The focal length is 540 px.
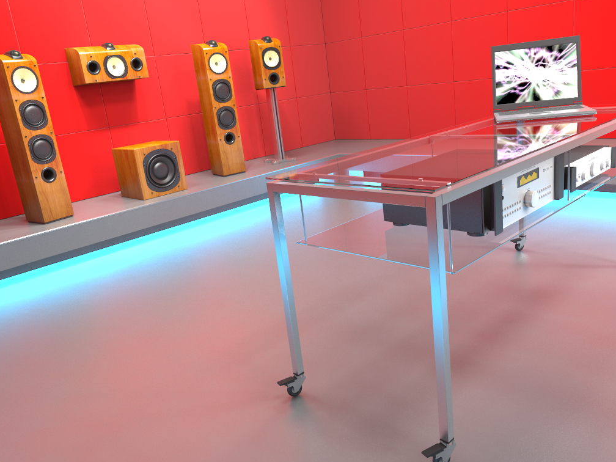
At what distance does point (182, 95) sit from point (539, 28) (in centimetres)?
289

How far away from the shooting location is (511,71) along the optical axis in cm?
225

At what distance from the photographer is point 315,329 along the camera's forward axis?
2115 millimetres

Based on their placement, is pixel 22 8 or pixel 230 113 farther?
pixel 230 113

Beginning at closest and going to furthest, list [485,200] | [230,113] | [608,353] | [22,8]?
1. [485,200]
2. [608,353]
3. [22,8]
4. [230,113]

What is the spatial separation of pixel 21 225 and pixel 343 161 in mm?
2682

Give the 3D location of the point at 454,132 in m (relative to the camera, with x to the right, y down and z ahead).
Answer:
(0.53, -0.36, 1.96)

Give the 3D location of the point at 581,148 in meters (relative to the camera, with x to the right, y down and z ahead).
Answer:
(1.01, -0.31, 2.01)

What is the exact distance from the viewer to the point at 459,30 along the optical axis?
458cm

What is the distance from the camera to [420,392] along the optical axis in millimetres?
1625

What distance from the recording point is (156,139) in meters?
4.47

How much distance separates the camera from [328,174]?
1440 mm

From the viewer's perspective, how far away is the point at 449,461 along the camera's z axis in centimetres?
131

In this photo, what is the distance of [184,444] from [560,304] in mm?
1460

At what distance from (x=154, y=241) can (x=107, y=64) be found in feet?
4.43

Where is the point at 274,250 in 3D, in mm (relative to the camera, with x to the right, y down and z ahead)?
(-197, 116, 3154)

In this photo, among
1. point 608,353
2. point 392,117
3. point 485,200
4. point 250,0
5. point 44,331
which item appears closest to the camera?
point 485,200

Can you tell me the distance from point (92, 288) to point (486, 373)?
2092 millimetres

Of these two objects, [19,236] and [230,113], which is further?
[230,113]

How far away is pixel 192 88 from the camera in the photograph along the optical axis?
4651 millimetres

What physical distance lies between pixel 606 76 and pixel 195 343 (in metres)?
3.48

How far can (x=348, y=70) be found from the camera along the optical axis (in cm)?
555

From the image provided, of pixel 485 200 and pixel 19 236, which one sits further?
pixel 19 236
